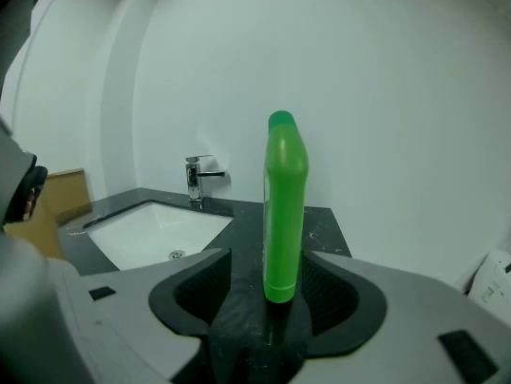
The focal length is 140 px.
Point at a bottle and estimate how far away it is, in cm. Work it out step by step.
Position in the image: (283, 206)
Endpoints: (263, 207), (304, 208)
Size in the image = √((304 - 263)² + (208 - 207)²) = 41 px
True size ≈ 3.6 cm
Distance from the camera = focal length · true size / size in the image = 140 · 3.6 / 41 = 12.3 cm
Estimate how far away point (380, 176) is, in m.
0.407
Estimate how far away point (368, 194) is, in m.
0.428
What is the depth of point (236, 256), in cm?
24.3
